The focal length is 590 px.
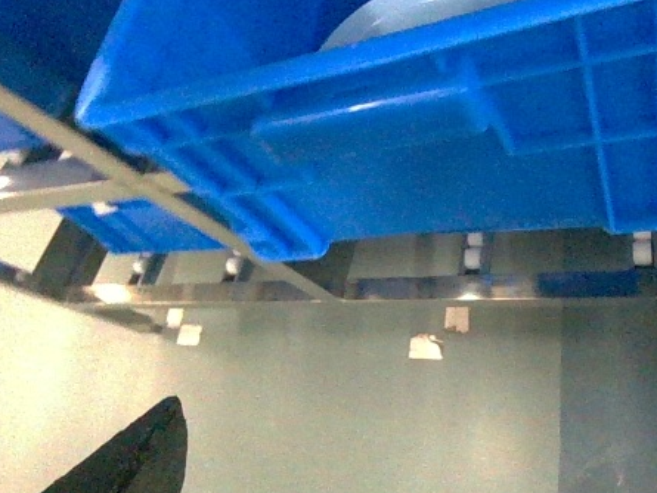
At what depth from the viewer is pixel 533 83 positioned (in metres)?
0.237

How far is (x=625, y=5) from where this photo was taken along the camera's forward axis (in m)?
0.197

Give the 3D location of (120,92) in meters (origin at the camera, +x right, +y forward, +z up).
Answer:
(-0.115, 0.347, 0.085)

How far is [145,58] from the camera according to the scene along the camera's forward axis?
14.47 inches

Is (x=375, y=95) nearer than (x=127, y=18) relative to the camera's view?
Yes

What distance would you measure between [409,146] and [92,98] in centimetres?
17.5

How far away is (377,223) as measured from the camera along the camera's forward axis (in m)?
0.376

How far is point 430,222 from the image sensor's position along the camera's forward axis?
362 mm

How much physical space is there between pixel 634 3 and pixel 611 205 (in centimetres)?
12.6

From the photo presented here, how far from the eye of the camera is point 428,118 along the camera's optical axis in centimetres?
25.2

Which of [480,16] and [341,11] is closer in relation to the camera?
[480,16]

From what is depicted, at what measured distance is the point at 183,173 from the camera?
13.70 inches

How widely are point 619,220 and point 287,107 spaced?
18.8cm

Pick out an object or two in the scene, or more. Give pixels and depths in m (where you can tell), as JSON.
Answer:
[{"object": "deep dark-blue ribbed plastic crate", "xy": [516, 114], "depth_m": 0.254}, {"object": "pale glossy floor", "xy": [383, 437]}]

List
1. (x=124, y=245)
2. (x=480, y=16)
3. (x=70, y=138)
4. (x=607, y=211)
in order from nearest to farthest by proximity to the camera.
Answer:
(x=480, y=16)
(x=607, y=211)
(x=70, y=138)
(x=124, y=245)

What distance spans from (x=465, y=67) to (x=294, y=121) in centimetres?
8.2

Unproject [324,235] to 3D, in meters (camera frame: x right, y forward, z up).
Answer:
(-0.003, 0.401, 0.007)

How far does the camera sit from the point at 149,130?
319 mm
